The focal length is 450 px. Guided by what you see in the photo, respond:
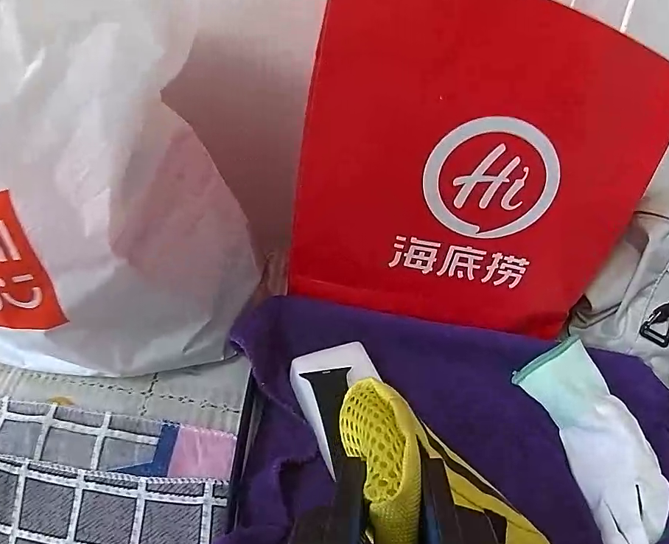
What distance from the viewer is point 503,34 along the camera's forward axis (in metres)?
0.20

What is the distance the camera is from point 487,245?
0.943 ft

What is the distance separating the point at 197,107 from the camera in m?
0.33

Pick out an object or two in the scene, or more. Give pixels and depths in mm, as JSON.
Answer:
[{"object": "purple towel", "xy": [471, 406], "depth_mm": 309}, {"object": "white plastic bag", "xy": [51, 141], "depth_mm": 155}]

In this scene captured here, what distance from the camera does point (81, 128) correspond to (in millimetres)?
158

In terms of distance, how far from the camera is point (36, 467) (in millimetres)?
223

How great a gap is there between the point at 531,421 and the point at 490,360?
5.7cm

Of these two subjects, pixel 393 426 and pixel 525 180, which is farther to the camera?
pixel 525 180

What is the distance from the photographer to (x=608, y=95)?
0.21 metres

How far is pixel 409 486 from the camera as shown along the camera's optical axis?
9.4 cm

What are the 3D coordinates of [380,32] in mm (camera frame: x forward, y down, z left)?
(208, -124, -19)

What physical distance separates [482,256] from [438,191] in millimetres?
60

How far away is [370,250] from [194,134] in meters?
0.14

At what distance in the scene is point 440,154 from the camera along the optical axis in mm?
250

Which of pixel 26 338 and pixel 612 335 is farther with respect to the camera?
pixel 612 335

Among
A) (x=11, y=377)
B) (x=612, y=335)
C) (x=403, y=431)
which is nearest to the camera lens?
(x=403, y=431)

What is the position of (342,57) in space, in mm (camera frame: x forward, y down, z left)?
(219, -113, -1)

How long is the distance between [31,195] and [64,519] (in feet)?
0.60
